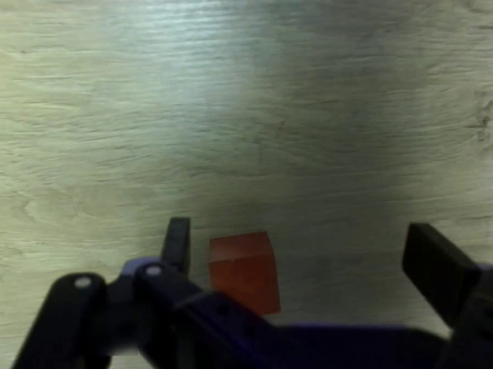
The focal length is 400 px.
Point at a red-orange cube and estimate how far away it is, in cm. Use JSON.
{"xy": [241, 255], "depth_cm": 23.9}
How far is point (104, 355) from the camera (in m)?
0.12
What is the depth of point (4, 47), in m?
0.24
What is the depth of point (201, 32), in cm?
24.4
